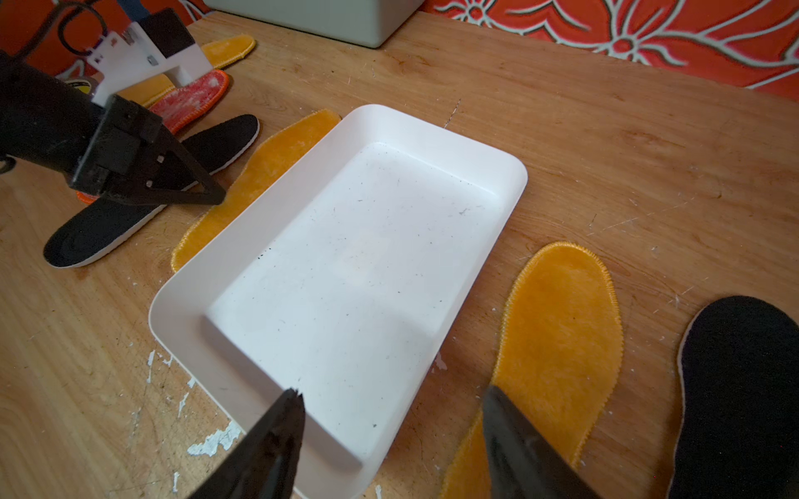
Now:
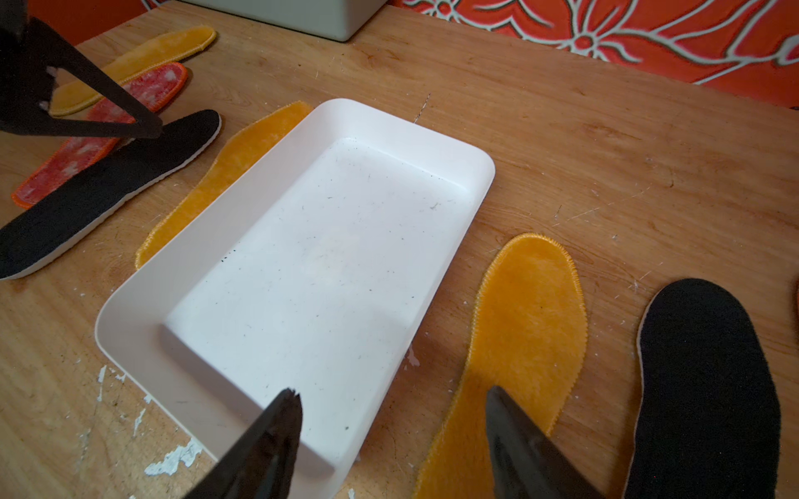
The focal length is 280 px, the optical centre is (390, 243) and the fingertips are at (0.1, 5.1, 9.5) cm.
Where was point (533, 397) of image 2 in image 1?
[564, 409]
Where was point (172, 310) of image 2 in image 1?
[213, 302]
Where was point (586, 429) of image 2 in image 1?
[620, 447]
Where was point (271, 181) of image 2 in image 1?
[304, 183]
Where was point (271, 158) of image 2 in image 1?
[305, 162]
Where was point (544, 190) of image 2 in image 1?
[578, 198]
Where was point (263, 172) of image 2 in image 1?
[298, 175]
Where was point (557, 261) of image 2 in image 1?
[591, 272]
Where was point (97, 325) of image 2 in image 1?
[150, 312]
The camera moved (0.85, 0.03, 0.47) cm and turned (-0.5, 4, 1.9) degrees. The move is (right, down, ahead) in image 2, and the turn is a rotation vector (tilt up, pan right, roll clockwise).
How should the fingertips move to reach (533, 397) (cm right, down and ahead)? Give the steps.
Same point in image 1: (564, 409)
Lens distortion: small
Without the rotation = (564, 409) rotated by (0.5, -4, -1.9) degrees = (542, 394)
Disparity in x = 542 − 533 = 9 px, too small to triangulate
Estimated depth ≈ 18.9 cm
Right of the camera ≈ 9.7 cm
Down from the camera ≈ 9.7 cm
From the fingertips = (right, down, depth) − fingertips = (9.7, 9.7, 18.9) − (0.1, 5.1, 9.5) = (9.6, 4.6, 9.4) cm
Between the fingers? no
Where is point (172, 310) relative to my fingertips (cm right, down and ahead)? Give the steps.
Same point in image 1: (213, 302)
Lens distortion: small
Without the rotation = (213, 302) rotated by (0.5, -4, -1.9) degrees = (187, 309)
Disparity in x = 187 − 172 = 15 px
Pixels from centre = 187 − 390 = -203 px
Depth = (focal length × move right − pixels from centre × move ahead) / disparity = (280 × 0.85 − (-203) × 0.47) / 15 = (238 − (-95.41)) / 15 = 333.41 / 15 = 22.2 cm
Right of the camera ≈ -17.3 cm
Down from the camera ≈ 5.0 cm
From the fingertips = (right, down, depth) − fingertips = (-17.3, 5.0, 22.2) − (0.1, 5.1, 9.5) = (-17.4, -0.1, 12.7) cm
Between the fingers? no
